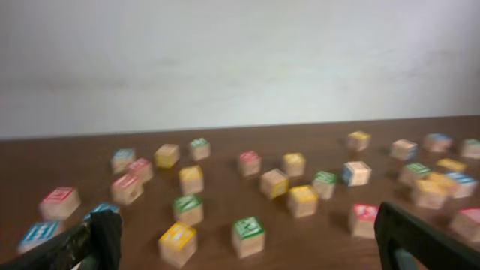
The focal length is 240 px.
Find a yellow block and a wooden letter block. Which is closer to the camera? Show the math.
Yellow block: at (181, 232), depth ≈ 29.3 cm
Wooden letter block: at (61, 203), depth ≈ 33.8 cm
Comparison: 29.3 < 33.8
Closer to the camera: yellow block
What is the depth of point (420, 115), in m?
0.737
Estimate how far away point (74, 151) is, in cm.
52.9
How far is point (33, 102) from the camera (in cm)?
55.4
